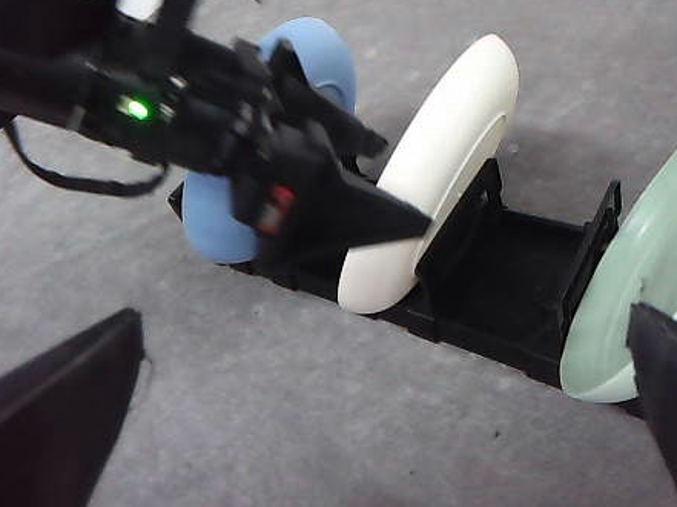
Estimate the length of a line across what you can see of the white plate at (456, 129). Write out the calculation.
Physical size ≈ 16.4 cm
Edge pixels: (348, 310), (507, 47)
Size in pixels = √((507 - 348)² + (310 - 47)²) = 307 px
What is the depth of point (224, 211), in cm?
46.2
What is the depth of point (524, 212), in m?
0.52
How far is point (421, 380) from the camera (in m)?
0.46
